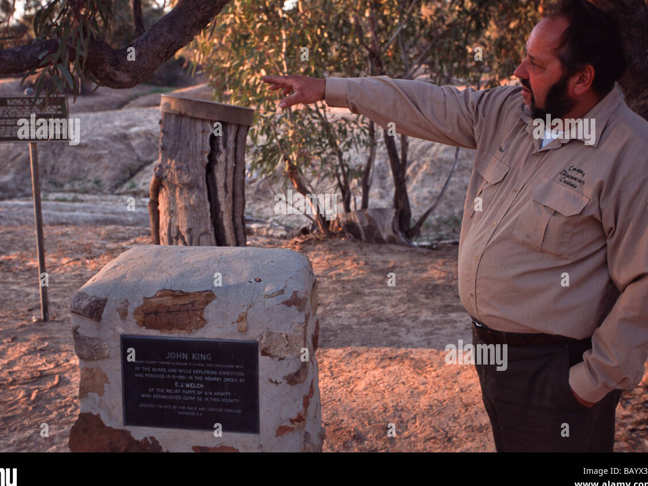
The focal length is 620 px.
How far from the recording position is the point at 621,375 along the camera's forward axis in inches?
76.2

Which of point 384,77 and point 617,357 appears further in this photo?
point 384,77

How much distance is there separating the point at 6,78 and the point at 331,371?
2266 cm

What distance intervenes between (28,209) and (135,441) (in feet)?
29.0

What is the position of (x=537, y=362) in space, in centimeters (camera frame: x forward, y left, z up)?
(211, -72, -40)

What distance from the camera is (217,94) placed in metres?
8.02

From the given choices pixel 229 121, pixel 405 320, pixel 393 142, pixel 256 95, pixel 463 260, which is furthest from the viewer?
pixel 393 142

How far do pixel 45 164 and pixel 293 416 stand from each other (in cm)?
1454

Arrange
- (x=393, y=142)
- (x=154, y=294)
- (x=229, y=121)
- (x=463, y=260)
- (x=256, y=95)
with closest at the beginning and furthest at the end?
(x=463, y=260) < (x=154, y=294) < (x=229, y=121) < (x=256, y=95) < (x=393, y=142)

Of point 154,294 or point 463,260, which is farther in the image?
point 154,294

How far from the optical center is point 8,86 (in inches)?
765

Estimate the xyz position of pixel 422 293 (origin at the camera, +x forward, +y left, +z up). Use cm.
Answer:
(649, -102, -53)

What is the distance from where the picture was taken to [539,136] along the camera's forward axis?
7.12 feet

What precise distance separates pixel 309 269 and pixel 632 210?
1.62 metres

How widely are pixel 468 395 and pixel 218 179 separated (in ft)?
7.82

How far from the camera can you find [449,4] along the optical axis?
26.4ft

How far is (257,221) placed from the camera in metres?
11.3

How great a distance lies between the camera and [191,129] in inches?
178

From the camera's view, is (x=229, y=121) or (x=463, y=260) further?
(x=229, y=121)

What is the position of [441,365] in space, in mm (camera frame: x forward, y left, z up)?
(4721, -887, -923)

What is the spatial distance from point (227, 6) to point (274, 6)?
0.52m

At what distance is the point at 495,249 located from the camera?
2.17 meters

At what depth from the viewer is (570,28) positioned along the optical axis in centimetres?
205
